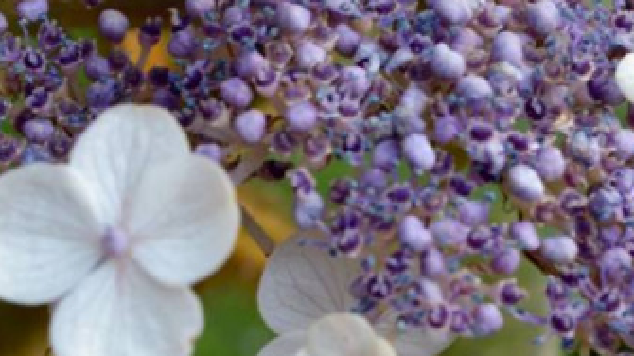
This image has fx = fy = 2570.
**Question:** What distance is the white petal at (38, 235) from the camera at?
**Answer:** approximately 0.264 m

